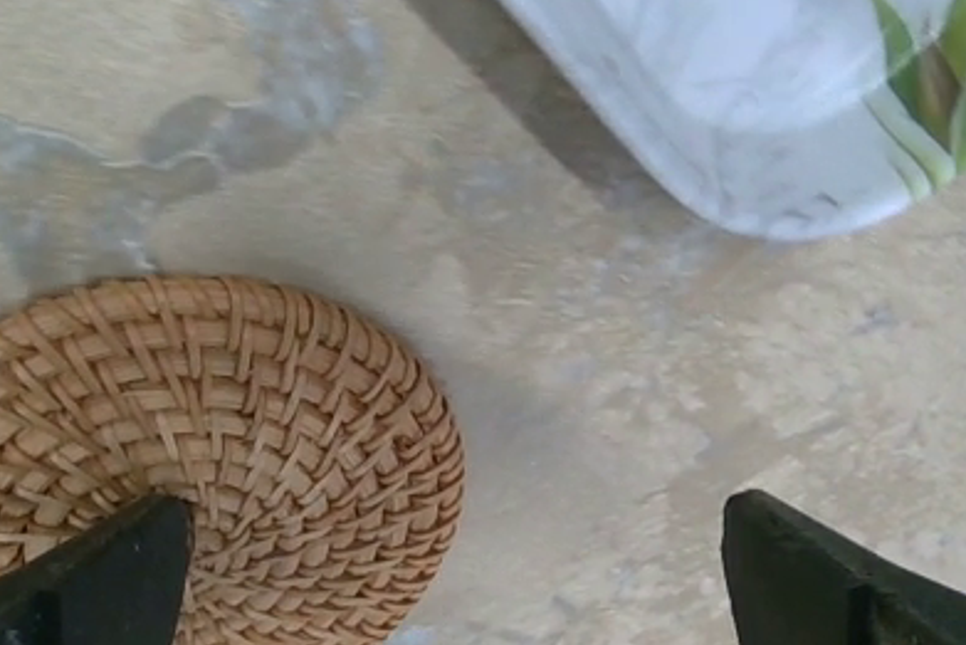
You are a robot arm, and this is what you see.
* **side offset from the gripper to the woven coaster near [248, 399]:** Left by 3 centimetres.
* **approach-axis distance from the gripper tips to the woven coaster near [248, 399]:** 1 centimetre.
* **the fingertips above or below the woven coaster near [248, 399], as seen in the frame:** Below.
